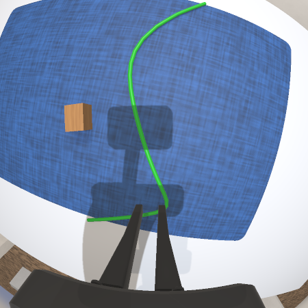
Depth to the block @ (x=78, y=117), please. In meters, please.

0.171

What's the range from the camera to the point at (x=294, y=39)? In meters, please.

0.157

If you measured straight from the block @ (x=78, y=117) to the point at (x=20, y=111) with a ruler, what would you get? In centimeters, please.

13.2

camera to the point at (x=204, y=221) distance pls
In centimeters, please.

21.8

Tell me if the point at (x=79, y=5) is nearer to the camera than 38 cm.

yes

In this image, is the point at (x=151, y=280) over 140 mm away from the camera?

yes

